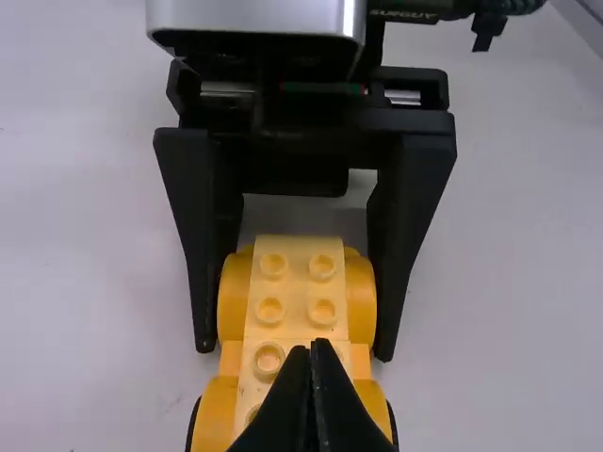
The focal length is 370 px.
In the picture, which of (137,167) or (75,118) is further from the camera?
(75,118)

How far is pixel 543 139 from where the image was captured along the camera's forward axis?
0.237 m

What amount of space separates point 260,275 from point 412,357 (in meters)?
0.072

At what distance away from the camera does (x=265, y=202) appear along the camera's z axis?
0.629 ft

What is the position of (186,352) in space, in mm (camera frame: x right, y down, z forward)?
(-48, 48, 143)

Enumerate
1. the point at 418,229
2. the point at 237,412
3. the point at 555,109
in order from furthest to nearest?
the point at 555,109
the point at 418,229
the point at 237,412

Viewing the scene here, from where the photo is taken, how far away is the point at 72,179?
19.5cm

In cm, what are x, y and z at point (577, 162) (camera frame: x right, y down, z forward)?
(16.5, -4.1, 22.5)

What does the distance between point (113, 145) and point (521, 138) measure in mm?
253

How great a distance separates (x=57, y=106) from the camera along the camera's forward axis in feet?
0.761

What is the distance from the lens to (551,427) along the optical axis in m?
0.134

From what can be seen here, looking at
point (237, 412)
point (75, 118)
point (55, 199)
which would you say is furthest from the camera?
point (75, 118)

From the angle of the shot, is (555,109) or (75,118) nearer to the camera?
(75,118)

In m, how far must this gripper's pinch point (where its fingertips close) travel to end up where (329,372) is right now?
0.022

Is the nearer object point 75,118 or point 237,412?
point 237,412

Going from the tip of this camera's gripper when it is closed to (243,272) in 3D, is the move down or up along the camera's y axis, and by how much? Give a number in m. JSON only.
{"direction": "up", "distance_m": 0.020}

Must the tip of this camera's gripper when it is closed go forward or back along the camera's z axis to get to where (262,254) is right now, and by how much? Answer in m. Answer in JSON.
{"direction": "forward", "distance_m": 0.032}

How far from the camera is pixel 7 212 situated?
18.0cm

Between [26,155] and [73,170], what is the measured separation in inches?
1.24

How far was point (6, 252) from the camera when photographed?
16.6 centimetres

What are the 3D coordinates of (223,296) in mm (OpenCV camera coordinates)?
(-29, 22, 123)

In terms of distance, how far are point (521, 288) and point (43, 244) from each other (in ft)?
0.730

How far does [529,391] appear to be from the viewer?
14.1cm

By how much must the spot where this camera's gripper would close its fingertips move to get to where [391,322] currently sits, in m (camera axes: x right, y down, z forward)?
(0.029, -0.001, 0.036)

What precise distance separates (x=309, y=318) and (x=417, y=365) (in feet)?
0.198

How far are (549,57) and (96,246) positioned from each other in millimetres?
360

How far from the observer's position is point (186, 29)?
78 mm
